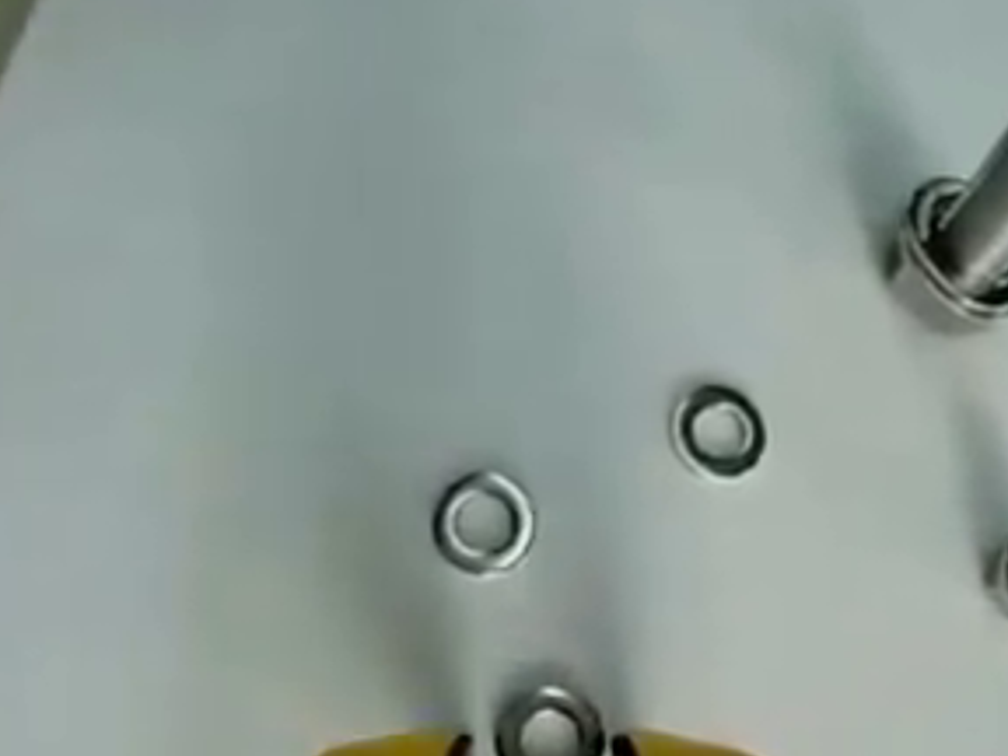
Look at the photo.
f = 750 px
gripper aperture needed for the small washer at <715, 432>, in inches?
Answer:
roughly 0.8 inches
